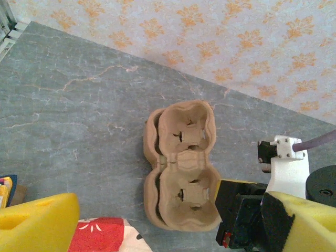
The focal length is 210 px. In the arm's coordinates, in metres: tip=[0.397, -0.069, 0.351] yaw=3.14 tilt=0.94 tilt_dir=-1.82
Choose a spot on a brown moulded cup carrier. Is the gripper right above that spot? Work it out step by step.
Brown moulded cup carrier: at (182, 167)
Going straight down, the gripper lands at: (113, 220)
Offset right in the image ≈ 0.101 m
Offset up in the image ≈ 0.081 m
Image right, in the arm's axes = (cos(yaw), sin(yaw)) = (cos(3.14), sin(3.14)) = (-1.000, 0.002)
Image up, in the arm's axes = (-sin(yaw), cos(yaw)) = (-0.002, -1.000)
Move = offset right * image right + offset up * image up = 0.101 * (-1.000, 0.002) + 0.081 * (-0.002, -1.000) = (-0.101, -0.081) m
Target = tip + move = (0.397, -0.069) + (-0.101, -0.081) = (0.296, -0.150) m
Length of the move = sqrt((-0.101)^2 + (-0.081)^2) = 0.129 m
Lined up (within 0.02 m)? 0.129 >= 0.02, so no
